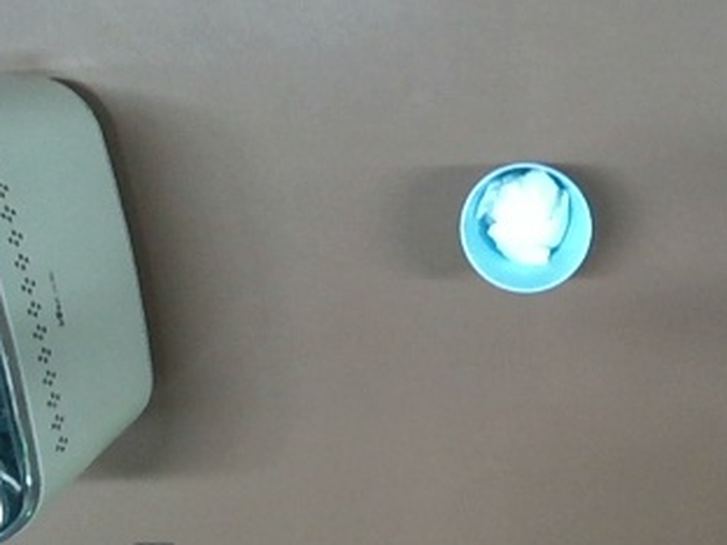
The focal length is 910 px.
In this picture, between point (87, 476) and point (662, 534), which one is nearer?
point (662, 534)

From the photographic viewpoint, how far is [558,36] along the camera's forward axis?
0.57m

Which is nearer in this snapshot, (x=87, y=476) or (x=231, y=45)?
(x=231, y=45)

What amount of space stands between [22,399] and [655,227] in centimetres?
39.3

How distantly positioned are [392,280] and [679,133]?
0.22 meters

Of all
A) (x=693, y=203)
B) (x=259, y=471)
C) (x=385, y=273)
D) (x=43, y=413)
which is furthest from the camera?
(x=259, y=471)

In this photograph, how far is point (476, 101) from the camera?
1.926 ft

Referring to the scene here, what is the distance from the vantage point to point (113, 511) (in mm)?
709

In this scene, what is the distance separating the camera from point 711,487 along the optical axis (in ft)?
2.04

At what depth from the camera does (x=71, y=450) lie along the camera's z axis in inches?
21.61

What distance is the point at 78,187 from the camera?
1.903 ft

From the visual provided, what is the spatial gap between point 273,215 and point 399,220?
0.09 metres

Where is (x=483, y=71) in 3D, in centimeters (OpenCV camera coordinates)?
(7.9, -13.1, 58.1)

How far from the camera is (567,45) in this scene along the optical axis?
568mm

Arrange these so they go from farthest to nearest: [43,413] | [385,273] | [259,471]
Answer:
[259,471], [385,273], [43,413]

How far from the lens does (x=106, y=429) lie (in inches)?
23.47

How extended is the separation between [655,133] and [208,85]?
296 millimetres

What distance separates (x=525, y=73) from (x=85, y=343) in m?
0.32

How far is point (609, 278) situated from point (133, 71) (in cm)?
34.6

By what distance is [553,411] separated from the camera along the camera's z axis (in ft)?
2.07

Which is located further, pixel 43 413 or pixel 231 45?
pixel 231 45

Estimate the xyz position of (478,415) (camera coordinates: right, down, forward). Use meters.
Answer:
(0.084, 0.102, 0.640)

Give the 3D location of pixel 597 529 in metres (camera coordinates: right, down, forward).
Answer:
(0.172, 0.189, 0.646)
